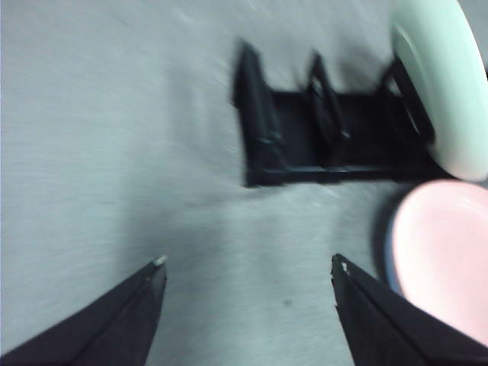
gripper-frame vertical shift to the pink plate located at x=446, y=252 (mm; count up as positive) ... -114
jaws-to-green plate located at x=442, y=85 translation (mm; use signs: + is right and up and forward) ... [150, 48, 179]
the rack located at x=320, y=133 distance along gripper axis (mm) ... 262
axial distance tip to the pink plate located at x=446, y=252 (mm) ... 196
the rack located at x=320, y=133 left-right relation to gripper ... right
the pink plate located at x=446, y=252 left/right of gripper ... right
